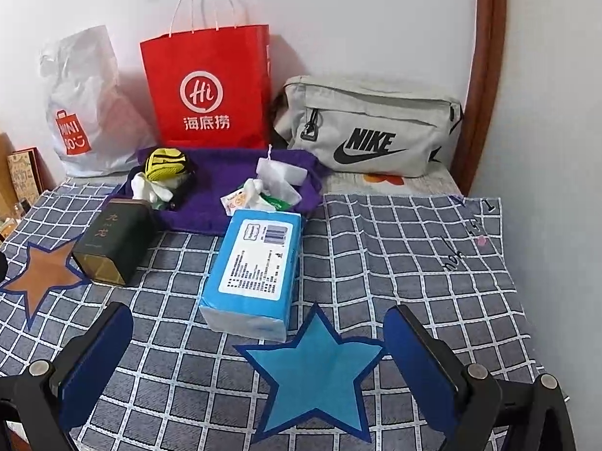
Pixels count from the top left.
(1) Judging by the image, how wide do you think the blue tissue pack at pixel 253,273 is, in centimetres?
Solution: About 9.0 centimetres across.
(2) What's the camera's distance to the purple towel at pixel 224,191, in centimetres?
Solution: About 52.5 centimetres from the camera.
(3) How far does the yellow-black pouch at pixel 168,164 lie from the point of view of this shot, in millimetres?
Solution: Looks like 484 millimetres.
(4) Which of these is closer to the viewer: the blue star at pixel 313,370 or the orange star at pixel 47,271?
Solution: That's the blue star.
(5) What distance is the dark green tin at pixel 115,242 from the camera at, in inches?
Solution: Its depth is about 14.0 inches.
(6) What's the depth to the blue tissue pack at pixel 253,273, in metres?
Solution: The depth is 0.315 metres.
